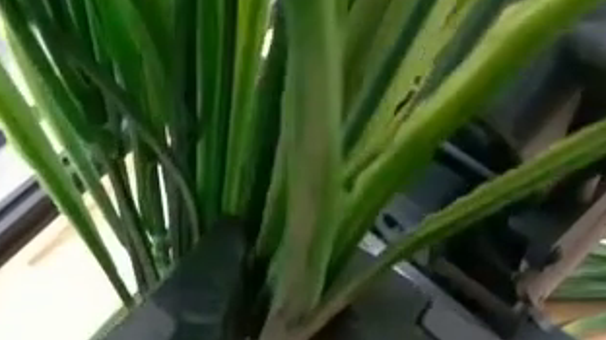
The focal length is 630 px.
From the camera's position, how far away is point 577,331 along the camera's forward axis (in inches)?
11.58

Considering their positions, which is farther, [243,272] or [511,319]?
[511,319]

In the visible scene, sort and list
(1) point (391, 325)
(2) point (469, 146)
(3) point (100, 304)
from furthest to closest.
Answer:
(3) point (100, 304)
(2) point (469, 146)
(1) point (391, 325)

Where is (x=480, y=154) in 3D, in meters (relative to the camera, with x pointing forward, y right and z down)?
(0.152, 0.040, -0.004)

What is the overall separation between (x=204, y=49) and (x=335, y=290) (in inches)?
1.51

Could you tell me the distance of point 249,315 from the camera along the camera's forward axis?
0.287 ft

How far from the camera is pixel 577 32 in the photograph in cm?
11.0

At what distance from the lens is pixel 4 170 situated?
1.572 meters

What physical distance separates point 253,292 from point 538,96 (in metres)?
0.061

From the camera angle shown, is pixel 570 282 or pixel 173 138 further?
pixel 570 282

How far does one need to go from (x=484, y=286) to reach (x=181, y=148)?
0.298ft

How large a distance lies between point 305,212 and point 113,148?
38 mm

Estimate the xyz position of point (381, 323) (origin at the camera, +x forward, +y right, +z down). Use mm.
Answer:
(73, 8, 17)

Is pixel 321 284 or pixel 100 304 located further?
pixel 100 304

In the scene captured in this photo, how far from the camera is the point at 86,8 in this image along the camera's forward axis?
0.089 metres

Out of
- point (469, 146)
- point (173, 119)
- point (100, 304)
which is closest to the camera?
point (173, 119)

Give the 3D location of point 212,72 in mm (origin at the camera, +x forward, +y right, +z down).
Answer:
(92, -14, -14)

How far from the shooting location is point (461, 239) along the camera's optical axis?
0.158 meters

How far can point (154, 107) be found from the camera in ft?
0.314

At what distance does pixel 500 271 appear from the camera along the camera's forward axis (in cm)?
15.4

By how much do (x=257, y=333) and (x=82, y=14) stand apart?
0.053 m

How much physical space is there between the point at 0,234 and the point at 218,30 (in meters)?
0.266

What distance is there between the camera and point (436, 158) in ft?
0.529
